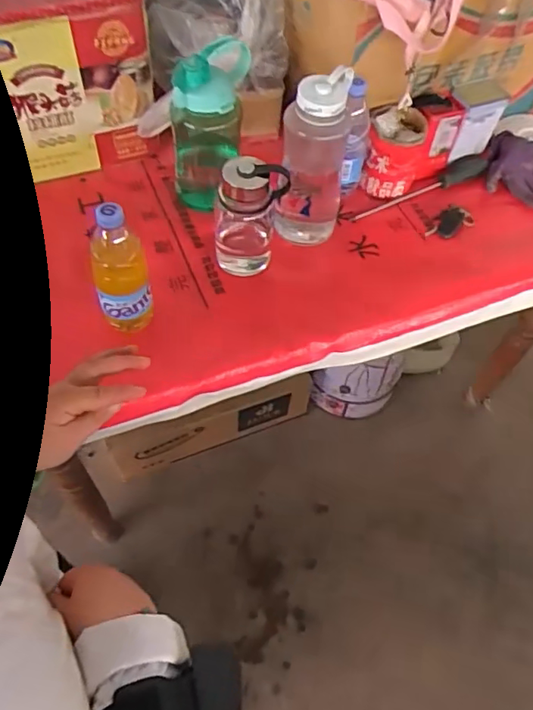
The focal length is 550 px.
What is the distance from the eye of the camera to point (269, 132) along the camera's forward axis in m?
1.08

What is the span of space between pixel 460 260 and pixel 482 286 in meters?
0.06

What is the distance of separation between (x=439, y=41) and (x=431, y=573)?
47.23 inches

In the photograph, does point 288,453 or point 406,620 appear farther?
point 288,453

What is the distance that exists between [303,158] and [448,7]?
311mm

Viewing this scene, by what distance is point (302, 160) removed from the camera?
0.81m

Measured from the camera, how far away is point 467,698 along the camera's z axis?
122.6 centimetres

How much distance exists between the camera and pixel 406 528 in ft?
4.88

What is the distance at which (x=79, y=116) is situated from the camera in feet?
3.02

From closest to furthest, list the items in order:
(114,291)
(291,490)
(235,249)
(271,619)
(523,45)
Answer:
(114,291) → (235,249) → (523,45) → (271,619) → (291,490)

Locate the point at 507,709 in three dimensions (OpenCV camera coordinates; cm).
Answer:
(52.5, 77.3, 120.6)

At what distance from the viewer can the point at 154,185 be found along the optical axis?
1.02 metres

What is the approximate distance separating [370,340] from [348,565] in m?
0.82

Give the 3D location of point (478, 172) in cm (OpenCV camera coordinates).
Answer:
(40.6, -34.8, 105.7)

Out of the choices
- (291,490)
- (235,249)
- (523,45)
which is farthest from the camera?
(291,490)

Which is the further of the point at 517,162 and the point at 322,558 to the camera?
the point at 322,558

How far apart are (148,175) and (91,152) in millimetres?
105

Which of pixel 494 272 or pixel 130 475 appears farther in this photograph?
pixel 130 475

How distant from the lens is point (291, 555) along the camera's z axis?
1465 millimetres

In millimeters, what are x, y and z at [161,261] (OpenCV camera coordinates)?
(-169, -150, 890)

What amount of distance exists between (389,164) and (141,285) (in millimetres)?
505

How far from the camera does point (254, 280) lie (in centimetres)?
88.6

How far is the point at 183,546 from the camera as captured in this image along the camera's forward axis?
4.807 ft
